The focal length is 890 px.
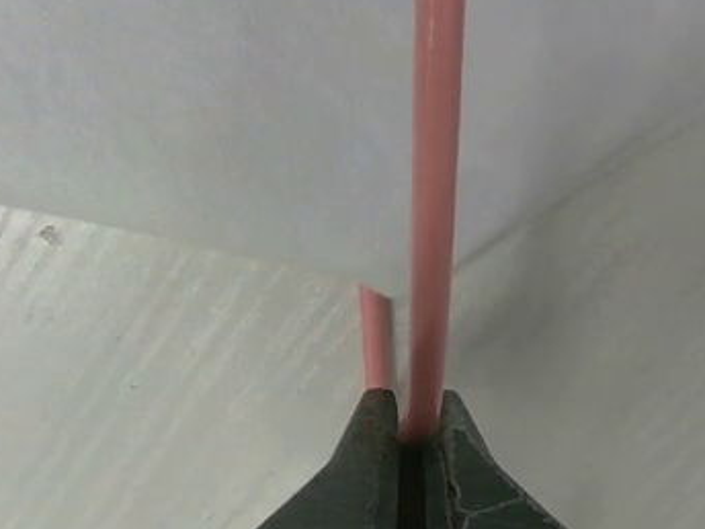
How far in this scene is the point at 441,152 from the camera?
0.475ft

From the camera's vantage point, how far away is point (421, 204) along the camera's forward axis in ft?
0.483

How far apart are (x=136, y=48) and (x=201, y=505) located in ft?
0.278

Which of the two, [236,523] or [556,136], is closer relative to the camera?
[556,136]

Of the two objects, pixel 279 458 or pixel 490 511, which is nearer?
pixel 490 511

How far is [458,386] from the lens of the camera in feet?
0.520

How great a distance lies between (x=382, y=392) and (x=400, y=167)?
38 mm

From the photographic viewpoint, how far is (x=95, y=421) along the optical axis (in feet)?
0.553

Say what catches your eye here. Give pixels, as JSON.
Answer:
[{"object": "hanger wire", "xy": [437, 119]}]

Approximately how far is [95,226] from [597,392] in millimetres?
94

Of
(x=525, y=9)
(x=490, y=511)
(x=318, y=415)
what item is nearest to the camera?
(x=490, y=511)

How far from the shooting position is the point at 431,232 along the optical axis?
148 mm

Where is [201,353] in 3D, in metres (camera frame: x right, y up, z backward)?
(-0.027, -0.016, -0.162)

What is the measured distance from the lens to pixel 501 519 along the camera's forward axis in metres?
0.088

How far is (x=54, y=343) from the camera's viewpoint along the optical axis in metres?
0.165

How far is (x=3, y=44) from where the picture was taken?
0.493 ft

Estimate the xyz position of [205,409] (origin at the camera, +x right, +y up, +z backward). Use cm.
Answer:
(-2.7, -2.7, -16.6)

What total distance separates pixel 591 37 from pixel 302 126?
0.161 ft
